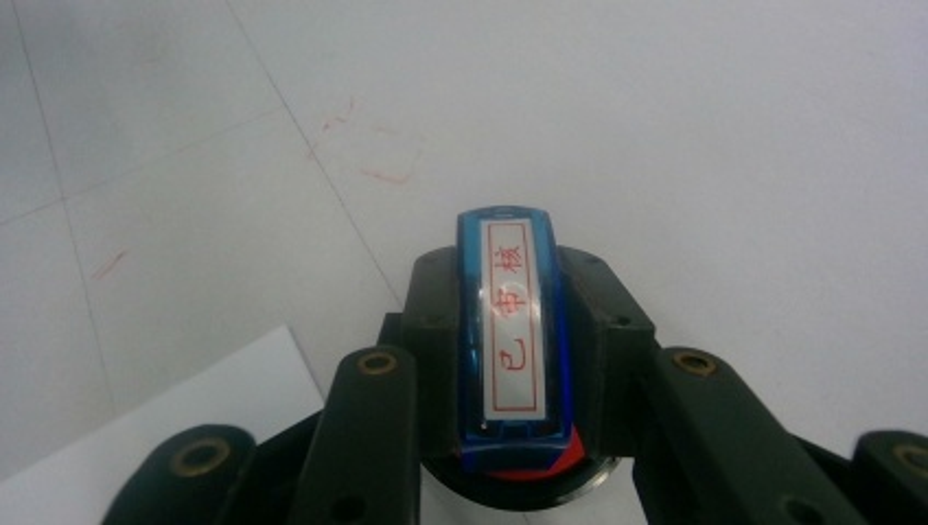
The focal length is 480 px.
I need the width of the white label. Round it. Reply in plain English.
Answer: My estimate is 0.01 m.
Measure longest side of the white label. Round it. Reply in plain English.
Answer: Somewhere around 0.04 m.
